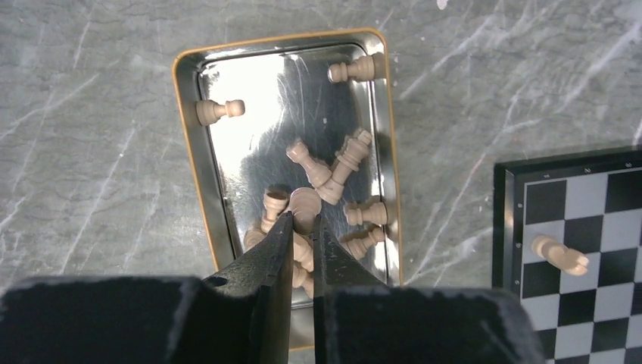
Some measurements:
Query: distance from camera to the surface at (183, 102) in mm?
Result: 194 mm
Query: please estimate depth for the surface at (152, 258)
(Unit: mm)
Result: 245 mm
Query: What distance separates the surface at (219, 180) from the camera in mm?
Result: 232 mm
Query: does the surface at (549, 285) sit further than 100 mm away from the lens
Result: yes
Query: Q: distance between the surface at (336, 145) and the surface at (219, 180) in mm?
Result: 86 mm
